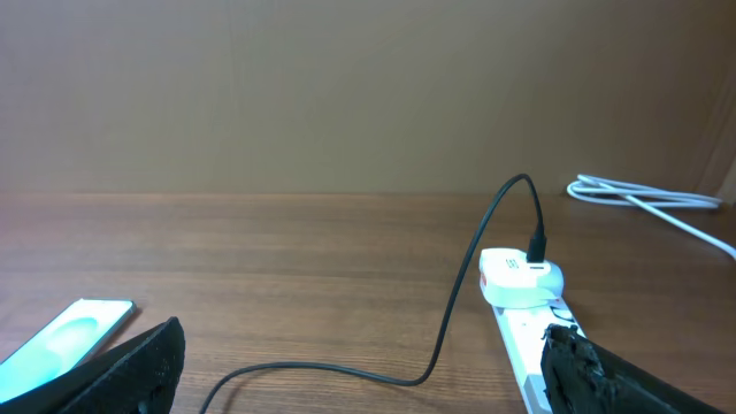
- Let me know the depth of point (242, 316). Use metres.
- ~0.372 m
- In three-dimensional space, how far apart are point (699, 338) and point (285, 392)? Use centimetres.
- ~37.1 cm
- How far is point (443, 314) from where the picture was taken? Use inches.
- ~14.6 in
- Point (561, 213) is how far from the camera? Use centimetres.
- ~56.7 cm
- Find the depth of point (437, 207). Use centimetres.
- ~59.0 cm
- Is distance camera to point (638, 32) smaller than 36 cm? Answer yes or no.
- no
